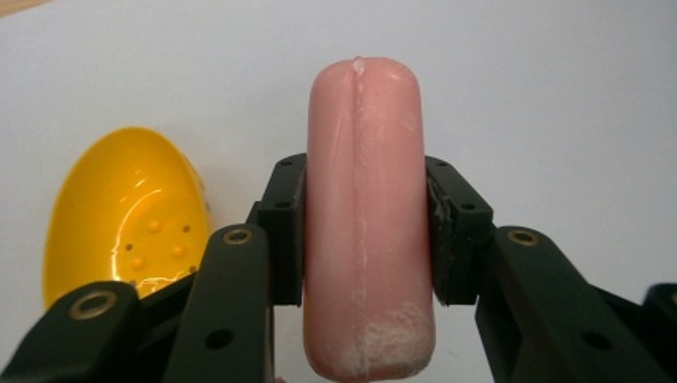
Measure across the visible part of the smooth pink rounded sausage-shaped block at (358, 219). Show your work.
Physical size ~ 3.1 cm
Edge pixels: (307, 219), (427, 219)
Size in pixels = 427 - 307 = 120 px
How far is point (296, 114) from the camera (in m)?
0.255
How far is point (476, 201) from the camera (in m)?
0.082
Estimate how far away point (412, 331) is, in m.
0.079
